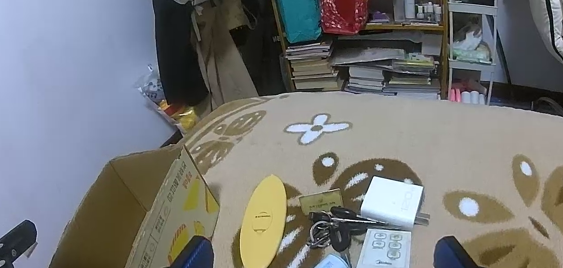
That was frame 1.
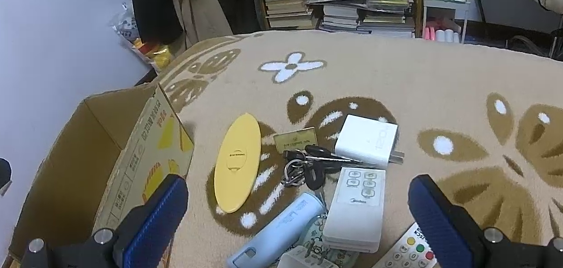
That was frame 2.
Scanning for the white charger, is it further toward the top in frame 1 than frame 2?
no
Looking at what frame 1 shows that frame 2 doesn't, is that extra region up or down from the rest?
up
